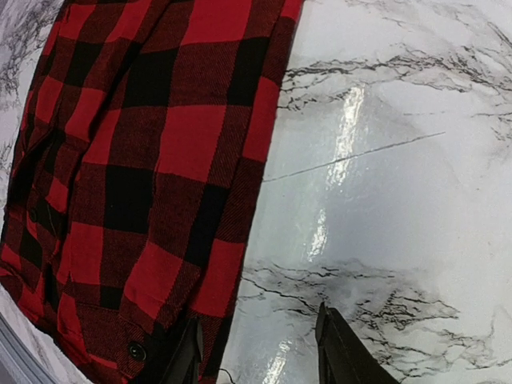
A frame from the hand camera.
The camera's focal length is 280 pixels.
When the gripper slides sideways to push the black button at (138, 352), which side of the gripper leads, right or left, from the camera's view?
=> Left
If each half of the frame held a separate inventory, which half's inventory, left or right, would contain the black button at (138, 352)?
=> Left
